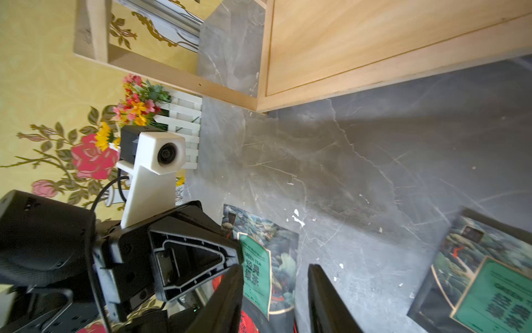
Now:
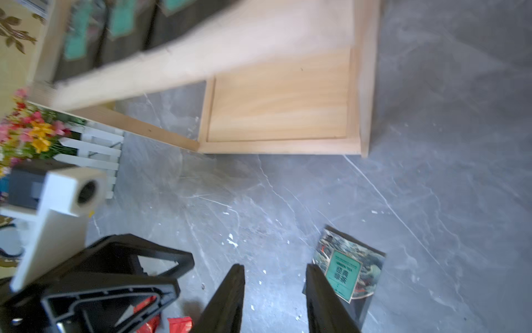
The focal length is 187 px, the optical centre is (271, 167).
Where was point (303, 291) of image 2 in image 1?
[410, 314]
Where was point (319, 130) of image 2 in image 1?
[456, 22]
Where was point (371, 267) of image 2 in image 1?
out of view
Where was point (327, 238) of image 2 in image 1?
[467, 234]
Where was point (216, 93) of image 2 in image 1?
[275, 31]
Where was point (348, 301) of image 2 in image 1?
out of view
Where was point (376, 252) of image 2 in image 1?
out of view
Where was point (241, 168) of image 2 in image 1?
[307, 124]
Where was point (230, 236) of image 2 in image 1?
[296, 212]
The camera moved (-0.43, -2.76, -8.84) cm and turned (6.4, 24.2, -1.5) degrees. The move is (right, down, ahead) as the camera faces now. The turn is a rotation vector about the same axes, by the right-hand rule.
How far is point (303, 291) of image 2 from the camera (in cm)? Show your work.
In image 1: (410, 314)
Lens distortion: small, but non-square pixels can throw off triangulation
Estimated depth: about 26.8 cm
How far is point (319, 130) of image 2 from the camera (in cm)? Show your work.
In image 1: (456, 22)
Lens distortion: small, but non-square pixels can throw off triangulation
Estimated depth: about 28.0 cm
